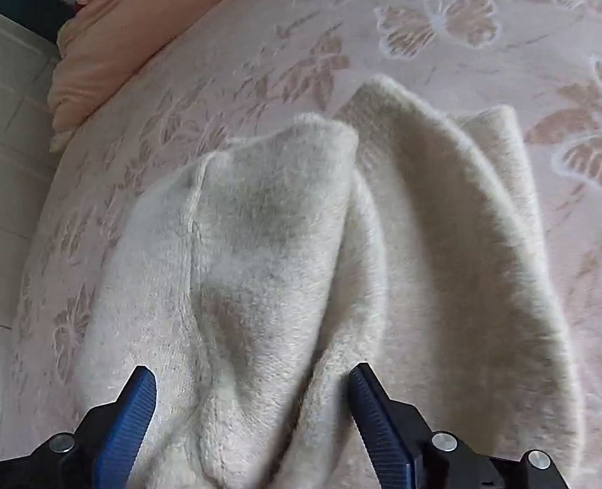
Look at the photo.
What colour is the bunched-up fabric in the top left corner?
It is a peach or orange-pink colour.
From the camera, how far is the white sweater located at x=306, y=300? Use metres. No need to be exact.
It's about 0.13 metres away.
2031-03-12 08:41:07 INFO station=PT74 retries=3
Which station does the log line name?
The log line names station PT74.
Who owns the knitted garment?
Can't tell from the photo.
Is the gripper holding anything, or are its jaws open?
The jaws are open and don't appear to be gripping anything, though they are right over the knitted garment.
